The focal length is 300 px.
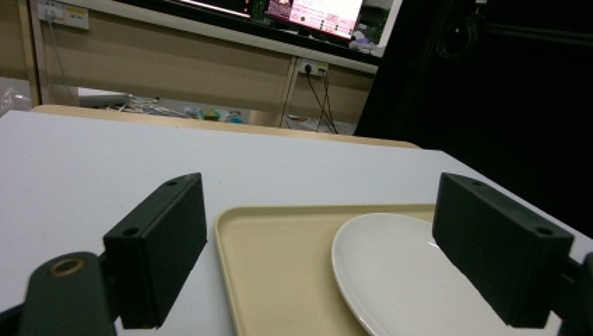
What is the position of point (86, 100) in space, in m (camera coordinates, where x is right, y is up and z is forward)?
(-0.793, 0.259, 1.139)

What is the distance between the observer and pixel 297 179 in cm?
41.9

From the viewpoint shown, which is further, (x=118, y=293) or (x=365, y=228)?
(x=365, y=228)

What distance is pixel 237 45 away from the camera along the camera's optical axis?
1.380 meters

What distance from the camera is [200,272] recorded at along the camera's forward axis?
0.240 meters

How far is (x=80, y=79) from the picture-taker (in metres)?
1.182

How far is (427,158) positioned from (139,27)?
3.859ft

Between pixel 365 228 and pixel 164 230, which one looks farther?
pixel 365 228

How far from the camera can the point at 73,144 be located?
1.159 feet

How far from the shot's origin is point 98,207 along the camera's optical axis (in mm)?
272

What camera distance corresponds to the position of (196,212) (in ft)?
0.314

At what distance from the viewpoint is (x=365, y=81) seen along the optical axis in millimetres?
1780

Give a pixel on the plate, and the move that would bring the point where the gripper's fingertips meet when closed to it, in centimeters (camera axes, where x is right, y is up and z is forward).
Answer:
(399, 273), offset (9.2, -9.6, 18.5)

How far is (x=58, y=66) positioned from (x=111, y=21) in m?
0.260

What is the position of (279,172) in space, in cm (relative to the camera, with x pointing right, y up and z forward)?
(-2.4, -0.6, 42.4)

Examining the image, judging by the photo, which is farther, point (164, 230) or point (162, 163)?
point (162, 163)

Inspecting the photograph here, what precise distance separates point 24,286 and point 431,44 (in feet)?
4.999

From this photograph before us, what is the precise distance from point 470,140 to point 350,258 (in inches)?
48.40

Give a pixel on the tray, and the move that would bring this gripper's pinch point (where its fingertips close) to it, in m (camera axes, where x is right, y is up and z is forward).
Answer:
(273, 273), offset (-0.029, -0.081, 0.142)
